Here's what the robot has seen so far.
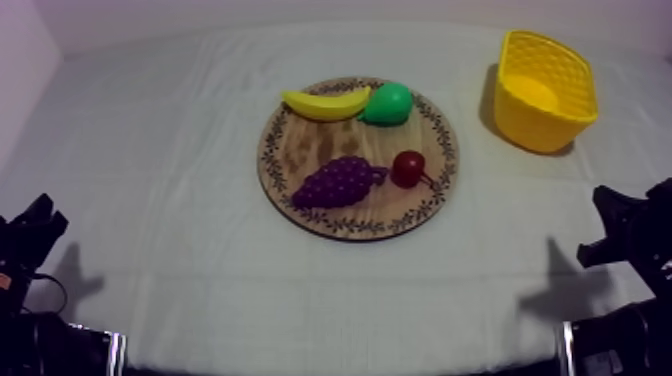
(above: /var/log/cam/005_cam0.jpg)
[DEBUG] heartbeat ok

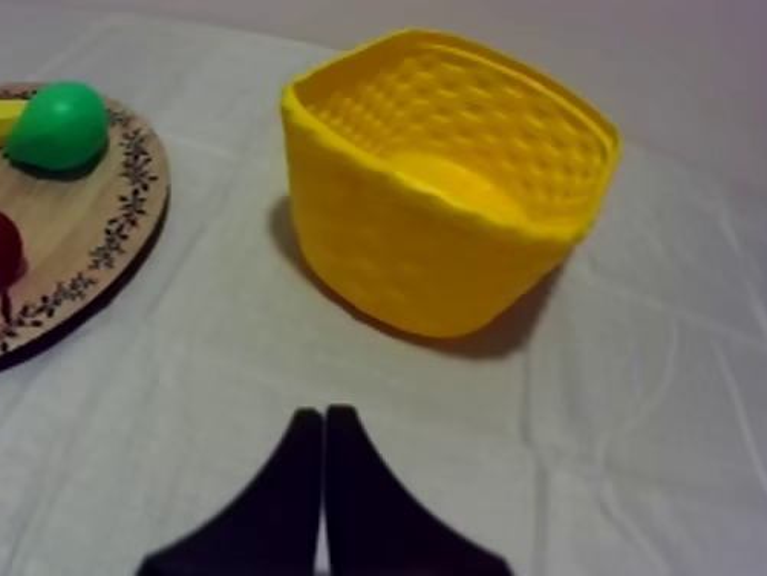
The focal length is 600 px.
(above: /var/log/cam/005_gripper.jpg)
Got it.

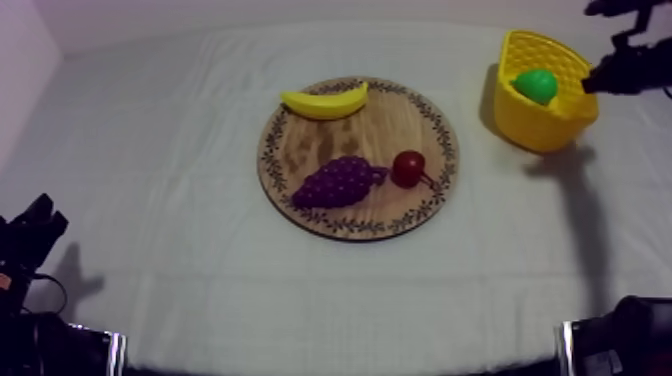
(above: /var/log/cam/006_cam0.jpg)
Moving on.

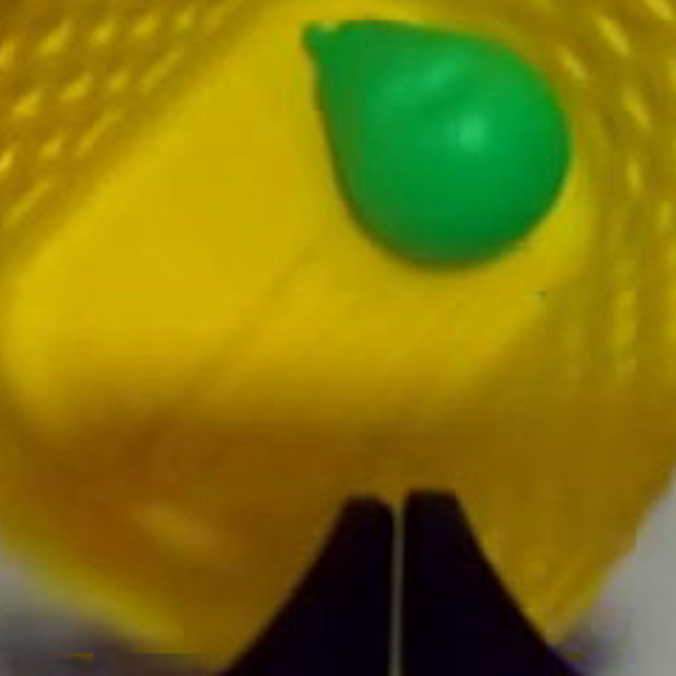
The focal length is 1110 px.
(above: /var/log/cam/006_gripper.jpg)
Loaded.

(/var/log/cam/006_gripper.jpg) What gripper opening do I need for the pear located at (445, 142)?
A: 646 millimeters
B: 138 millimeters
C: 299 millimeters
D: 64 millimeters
D
